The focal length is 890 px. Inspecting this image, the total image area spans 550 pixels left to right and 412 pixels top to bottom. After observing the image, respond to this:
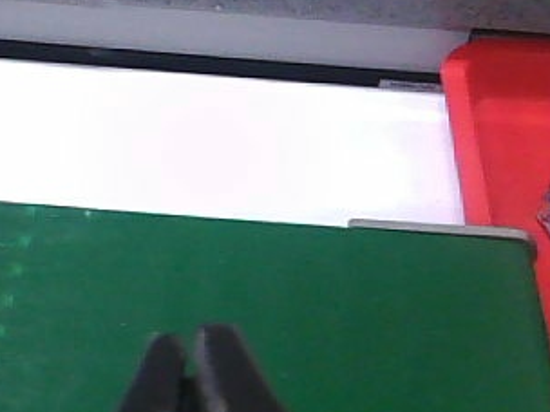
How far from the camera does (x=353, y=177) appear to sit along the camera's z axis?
1.665 feet

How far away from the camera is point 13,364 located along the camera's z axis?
0.33m

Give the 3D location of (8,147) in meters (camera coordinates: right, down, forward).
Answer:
(-0.154, -0.034, 0.503)

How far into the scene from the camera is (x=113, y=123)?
20.51 inches

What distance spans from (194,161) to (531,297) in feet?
0.68

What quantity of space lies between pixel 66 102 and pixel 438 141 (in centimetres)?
22.3

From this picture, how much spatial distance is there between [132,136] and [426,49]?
0.18 m

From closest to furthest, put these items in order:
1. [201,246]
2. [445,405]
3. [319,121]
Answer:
[445,405], [201,246], [319,121]

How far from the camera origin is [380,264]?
37.8 cm

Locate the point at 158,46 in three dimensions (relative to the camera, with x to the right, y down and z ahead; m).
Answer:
(-0.073, -0.100, 0.550)

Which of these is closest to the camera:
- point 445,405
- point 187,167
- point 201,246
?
point 445,405

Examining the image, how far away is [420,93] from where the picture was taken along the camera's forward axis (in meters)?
0.56

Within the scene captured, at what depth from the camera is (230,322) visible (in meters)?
0.35

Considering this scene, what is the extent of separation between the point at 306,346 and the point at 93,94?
0.25m

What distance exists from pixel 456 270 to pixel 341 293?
5.0 cm

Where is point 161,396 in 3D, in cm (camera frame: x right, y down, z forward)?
(-1.2, 2.0, 9.6)

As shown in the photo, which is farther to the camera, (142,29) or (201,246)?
(142,29)

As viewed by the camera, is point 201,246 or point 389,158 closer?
point 201,246

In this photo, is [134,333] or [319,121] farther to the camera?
[319,121]

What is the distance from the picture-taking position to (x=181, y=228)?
38.1 centimetres

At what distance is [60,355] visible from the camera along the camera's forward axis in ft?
1.11

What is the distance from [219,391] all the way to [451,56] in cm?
46.3

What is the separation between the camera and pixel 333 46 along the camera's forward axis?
0.54 metres
